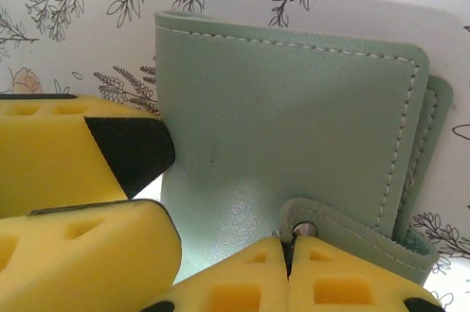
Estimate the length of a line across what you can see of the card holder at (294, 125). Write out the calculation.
Actual size ≈ 7.1 cm
Edges: (174, 144), (431, 151)
Size in the image = sqrt((431 - 174)^2 + (151 - 144)^2) = 257 px
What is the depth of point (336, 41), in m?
0.084
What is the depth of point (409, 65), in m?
0.081
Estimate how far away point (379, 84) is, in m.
0.083
